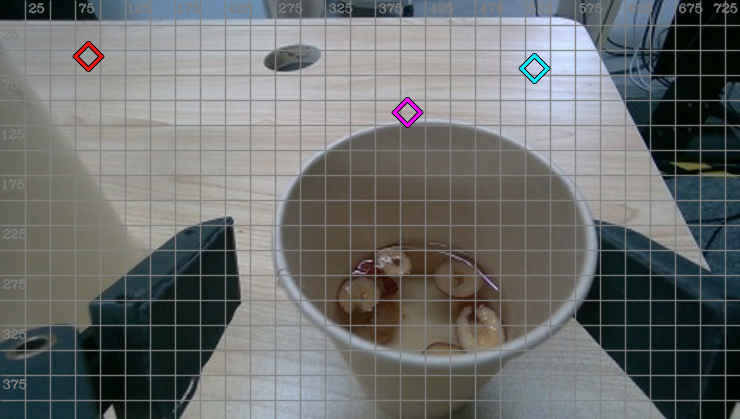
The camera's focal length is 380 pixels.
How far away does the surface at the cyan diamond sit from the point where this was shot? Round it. The depth is 29 cm.
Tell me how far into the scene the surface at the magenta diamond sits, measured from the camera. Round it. Depth: 26 cm.
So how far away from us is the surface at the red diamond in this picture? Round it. Roughly 36 cm from the viewpoint.
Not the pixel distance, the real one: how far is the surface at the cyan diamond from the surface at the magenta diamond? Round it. The distance is about 11 cm.
